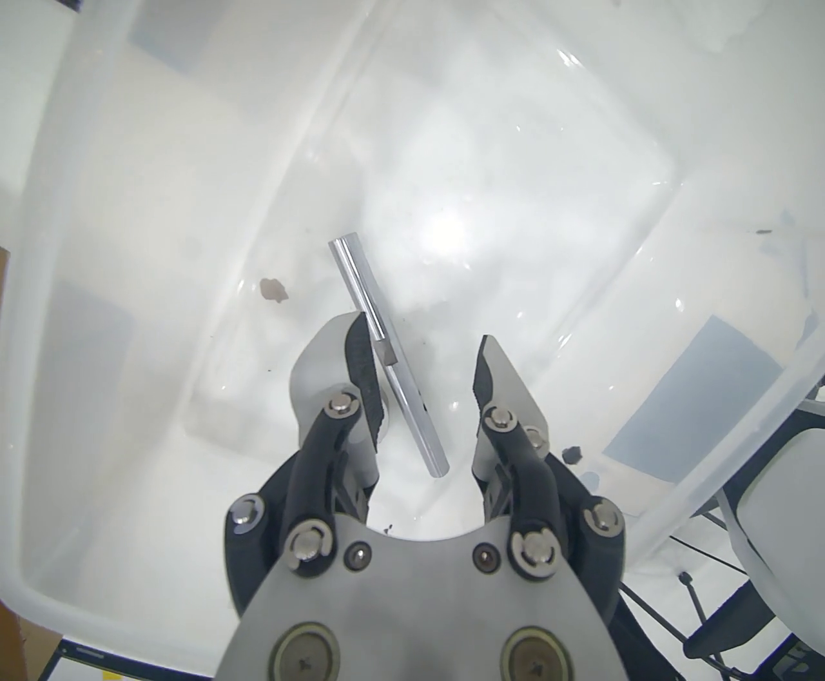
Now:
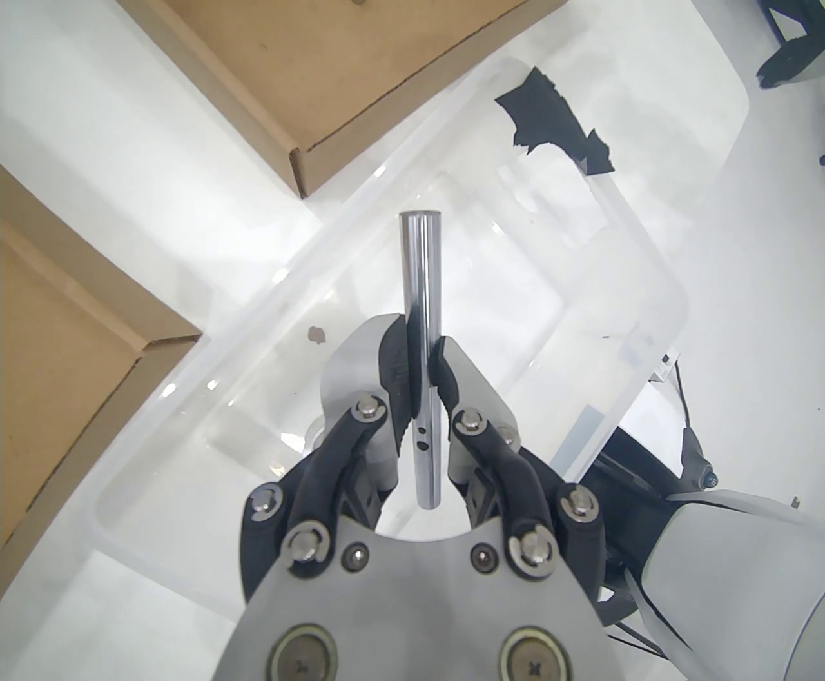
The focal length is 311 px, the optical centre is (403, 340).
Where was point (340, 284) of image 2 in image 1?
[286, 205]
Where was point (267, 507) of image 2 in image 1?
on the gripper
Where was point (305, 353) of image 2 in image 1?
[264, 316]
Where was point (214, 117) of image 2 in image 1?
out of view
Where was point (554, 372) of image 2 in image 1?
[653, 289]
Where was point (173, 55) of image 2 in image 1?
out of view
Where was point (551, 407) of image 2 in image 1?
[643, 341]
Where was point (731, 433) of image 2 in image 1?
out of view
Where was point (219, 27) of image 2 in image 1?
out of view
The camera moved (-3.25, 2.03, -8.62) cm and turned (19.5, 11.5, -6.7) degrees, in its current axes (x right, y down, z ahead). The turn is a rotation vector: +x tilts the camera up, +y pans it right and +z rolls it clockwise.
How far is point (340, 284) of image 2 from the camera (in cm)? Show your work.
Same point in image 1: (286, 205)
Lens distortion: small
With the camera's turn undone = (286, 205) rotated by (-19.5, -11.5, 6.7) degrees = (234, 296)
Disparity in x = 234 − 340 = -106 px
Pixels from centre = 234 − 403 = -169 px
Depth = (focal length × move right − pixels from centre × move ahead) ÷ disparity = (311 × (-3.25) − (-169) × (-8.62)) ÷ (-106) = (-1010.75 − 1456.78) ÷ (-106) = -2467.53 ÷ (-106) = 23.3 cm
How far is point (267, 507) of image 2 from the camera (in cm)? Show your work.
Same point in image 1: it moves with the camera, so can't triangulate
Depth by eye ≈ 7.1 cm
